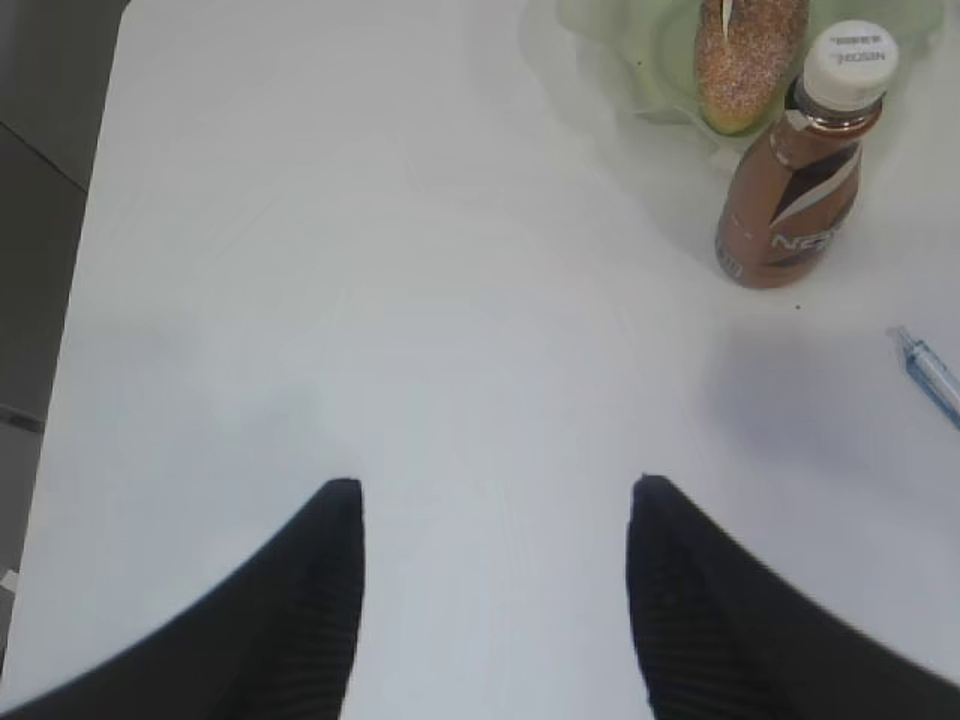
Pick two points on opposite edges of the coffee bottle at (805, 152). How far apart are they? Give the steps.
Real size ≈ 4.7 cm
Opposite edges: (764, 132), (858, 179)
Size in the image = √((858 − 764)² + (179 − 132)²) = 105 px
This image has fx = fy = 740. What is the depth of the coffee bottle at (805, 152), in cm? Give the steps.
Distance = focal length × real size ÷ size in the image = 740 × 4.7 ÷ 105 = 33.1 cm
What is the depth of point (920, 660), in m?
0.346
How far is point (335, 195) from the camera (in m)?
0.487
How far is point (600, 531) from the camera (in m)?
0.385
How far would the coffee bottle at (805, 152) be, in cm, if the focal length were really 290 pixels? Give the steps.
Distance = focal length × real size ÷ size in the image = 290 × 4.7 ÷ 105 = 13.0 cm
